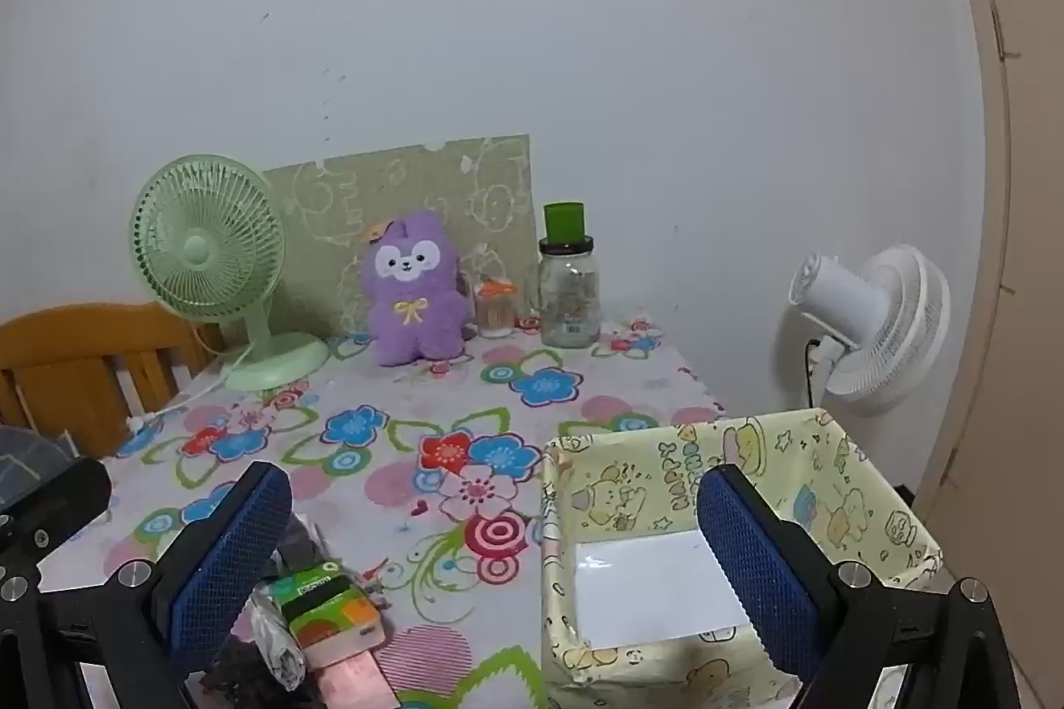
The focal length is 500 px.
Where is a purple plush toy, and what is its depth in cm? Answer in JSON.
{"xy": [418, 315], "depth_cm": 64.5}
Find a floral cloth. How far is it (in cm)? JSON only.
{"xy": [414, 467], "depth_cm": 44.4}
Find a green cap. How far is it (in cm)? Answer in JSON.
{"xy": [566, 220], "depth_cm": 60.9}
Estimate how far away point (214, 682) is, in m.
0.196
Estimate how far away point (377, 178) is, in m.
0.715
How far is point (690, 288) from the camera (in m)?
0.779
